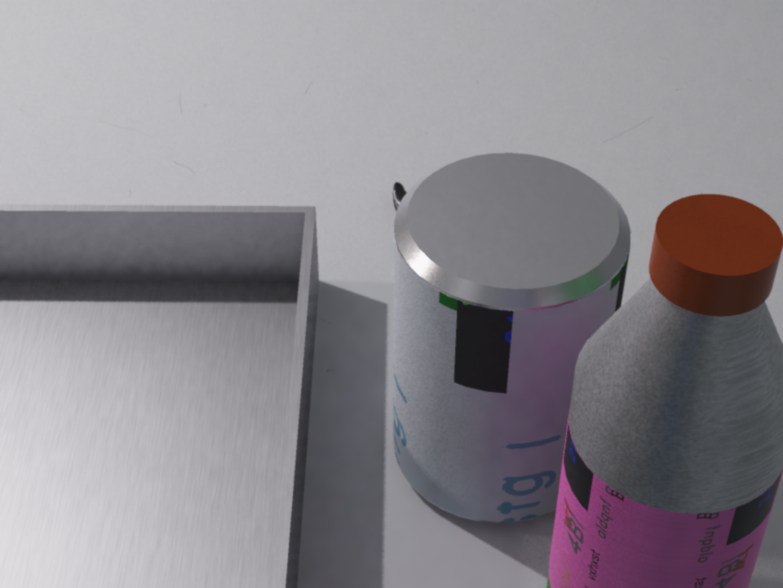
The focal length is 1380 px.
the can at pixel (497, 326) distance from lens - 0.410 m
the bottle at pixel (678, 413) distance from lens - 0.339 m
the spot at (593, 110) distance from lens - 0.658 m
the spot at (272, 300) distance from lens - 0.557 m
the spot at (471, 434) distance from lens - 0.445 m
